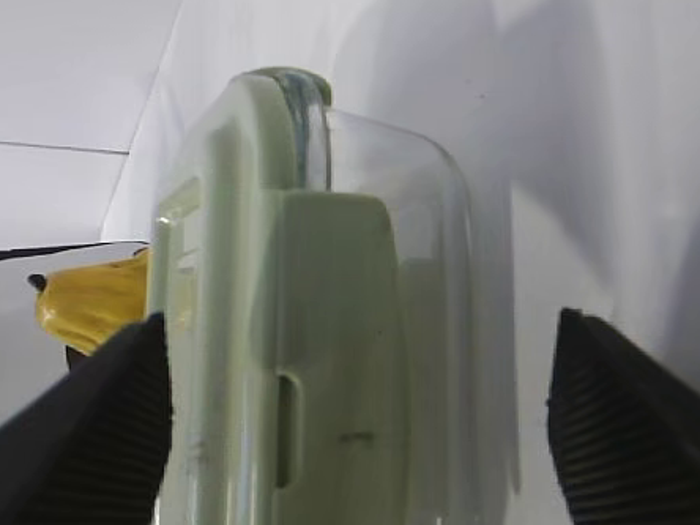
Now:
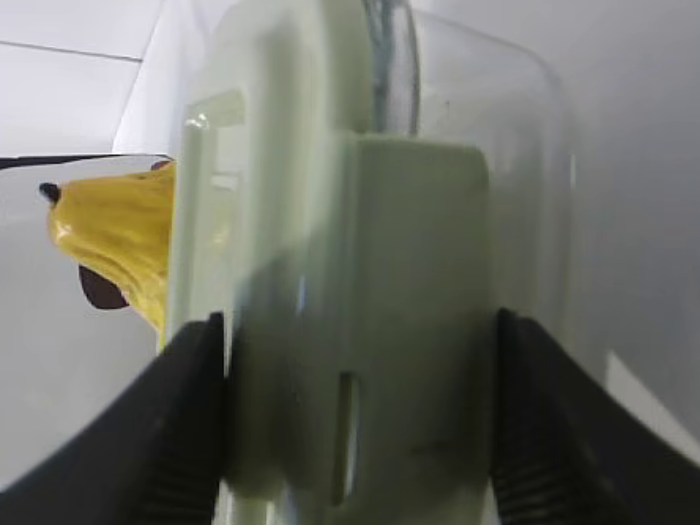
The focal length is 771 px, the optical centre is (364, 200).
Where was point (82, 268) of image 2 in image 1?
[68, 348]
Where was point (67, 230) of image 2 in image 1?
[51, 314]
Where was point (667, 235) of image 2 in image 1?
[493, 297]
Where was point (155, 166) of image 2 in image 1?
[136, 253]
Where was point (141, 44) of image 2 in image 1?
[127, 139]
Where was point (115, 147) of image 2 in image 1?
[103, 235]
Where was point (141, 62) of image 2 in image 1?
[127, 155]
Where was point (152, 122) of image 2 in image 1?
[136, 211]
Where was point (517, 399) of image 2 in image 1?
on the gripper
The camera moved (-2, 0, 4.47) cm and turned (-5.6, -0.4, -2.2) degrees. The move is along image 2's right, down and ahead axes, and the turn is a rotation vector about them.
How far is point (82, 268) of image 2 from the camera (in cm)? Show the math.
In image 1: (68, 348)
Lens distortion: small
With the camera's turn undone = (68, 348) rotated by (5.6, 0.4, 2.2) degrees = (74, 260)
Parallax in x = 74 − 82 = -8 px, too small to triangulate
Estimated depth ≈ 41.9 cm
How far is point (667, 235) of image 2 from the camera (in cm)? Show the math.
In image 1: (493, 297)
Lens distortion: small
With the camera's turn undone = (493, 297) rotated by (5.6, 0.4, 2.2) degrees = (495, 226)
Parallax in x = 495 − 667 = -172 px
Pixels from centre = 495 − 364 = 131 px
Depth = (focal length × move right − pixels from centre × move ahead) / parallax = (771 × (-2) − 131 × 4.47) / (-172) = (-1542 − 585.57) / (-172) = -2127.57 / (-172) = 12.4 cm
